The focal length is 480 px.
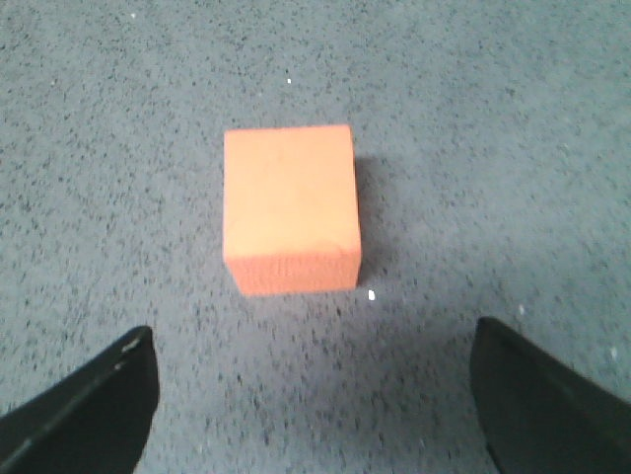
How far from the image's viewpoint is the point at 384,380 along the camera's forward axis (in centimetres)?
23.6

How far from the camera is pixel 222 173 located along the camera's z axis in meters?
0.28

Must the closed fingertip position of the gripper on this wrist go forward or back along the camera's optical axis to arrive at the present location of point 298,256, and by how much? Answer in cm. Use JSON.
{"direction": "forward", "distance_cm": 8.6}

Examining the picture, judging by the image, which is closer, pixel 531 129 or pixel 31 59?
pixel 531 129

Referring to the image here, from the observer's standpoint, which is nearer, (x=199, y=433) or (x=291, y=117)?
(x=199, y=433)

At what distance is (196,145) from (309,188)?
0.11 metres

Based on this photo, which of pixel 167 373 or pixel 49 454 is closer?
pixel 49 454

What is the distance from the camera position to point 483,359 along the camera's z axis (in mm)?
110

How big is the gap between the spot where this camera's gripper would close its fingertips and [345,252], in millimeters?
88

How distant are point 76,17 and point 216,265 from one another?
208 millimetres

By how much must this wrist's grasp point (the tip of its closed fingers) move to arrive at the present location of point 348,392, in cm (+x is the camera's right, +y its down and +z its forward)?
(1.4, 4.8, 11.7)

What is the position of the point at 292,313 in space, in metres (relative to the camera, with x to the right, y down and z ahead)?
(-0.014, 0.045, 0.250)

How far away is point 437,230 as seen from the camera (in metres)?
0.27

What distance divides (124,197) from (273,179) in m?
0.11

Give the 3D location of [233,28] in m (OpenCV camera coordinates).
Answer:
(-0.057, -0.133, 0.326)

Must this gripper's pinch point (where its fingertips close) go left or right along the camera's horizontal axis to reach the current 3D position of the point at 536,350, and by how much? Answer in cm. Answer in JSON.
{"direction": "right", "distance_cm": 4.3}

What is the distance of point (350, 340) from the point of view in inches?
9.61

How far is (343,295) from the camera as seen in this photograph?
253 millimetres

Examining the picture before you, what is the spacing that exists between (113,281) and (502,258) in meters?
0.21

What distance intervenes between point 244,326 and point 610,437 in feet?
0.65

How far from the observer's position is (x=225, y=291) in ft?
0.84

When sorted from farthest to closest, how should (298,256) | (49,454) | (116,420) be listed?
(298,256) > (116,420) > (49,454)

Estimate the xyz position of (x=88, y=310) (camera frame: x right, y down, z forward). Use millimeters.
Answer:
(-119, 43, 252)

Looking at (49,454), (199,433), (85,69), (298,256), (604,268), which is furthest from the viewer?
(85,69)

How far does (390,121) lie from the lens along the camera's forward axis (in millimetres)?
294

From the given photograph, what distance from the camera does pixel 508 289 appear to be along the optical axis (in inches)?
9.95

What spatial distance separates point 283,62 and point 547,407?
0.900ft
